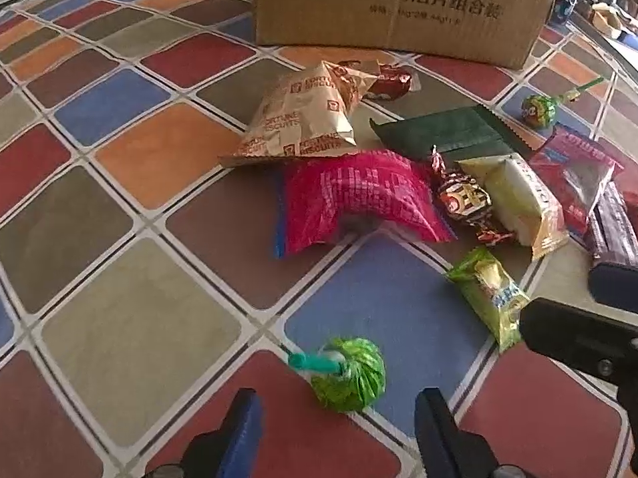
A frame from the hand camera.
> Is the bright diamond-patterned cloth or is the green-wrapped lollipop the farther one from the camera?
bright diamond-patterned cloth
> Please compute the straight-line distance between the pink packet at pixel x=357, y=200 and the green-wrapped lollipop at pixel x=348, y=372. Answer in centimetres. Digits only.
7
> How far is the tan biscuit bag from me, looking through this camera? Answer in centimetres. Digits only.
17
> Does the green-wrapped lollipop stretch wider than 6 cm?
No.
